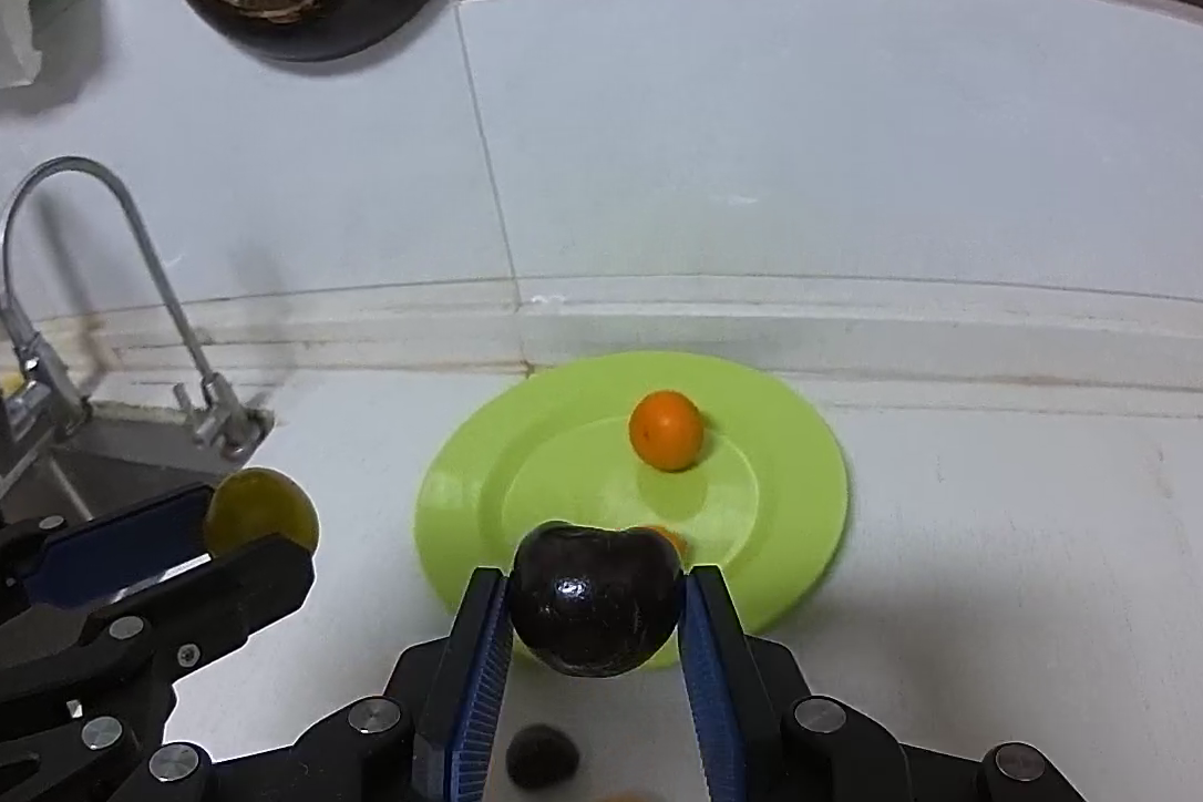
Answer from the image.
<question>With pixel columns counted from the left edge, is the centre column minus the tap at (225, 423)'s column positive or negative?</question>
<answer>positive</answer>
<question>In a right-to-left scan of the image, is the tap met after or before the midpoint?</question>
<answer>after</answer>
